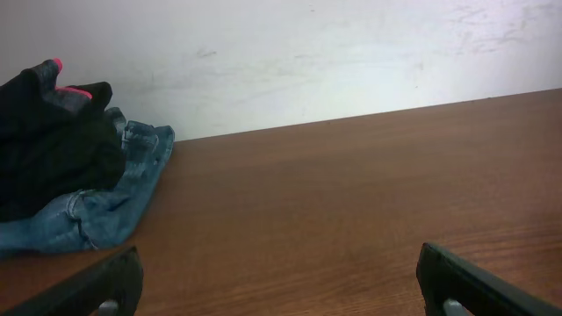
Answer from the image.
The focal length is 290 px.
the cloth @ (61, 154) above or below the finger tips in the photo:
Above.
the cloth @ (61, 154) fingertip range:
373 mm.
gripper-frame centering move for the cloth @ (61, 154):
Left by 271 mm; down by 76 mm.
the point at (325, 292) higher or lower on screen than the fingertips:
Lower.
